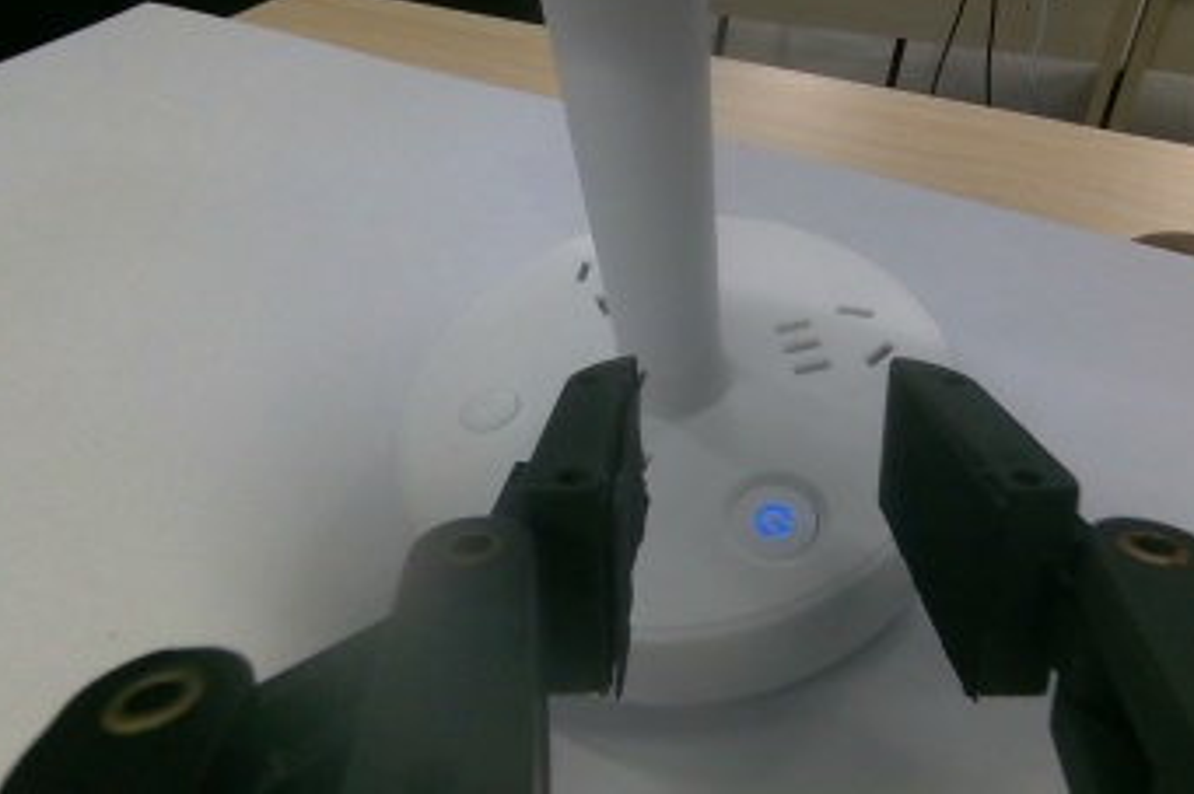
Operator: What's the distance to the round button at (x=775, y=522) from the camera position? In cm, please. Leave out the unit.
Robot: 12.8
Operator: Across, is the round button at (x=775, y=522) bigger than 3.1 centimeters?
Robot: no
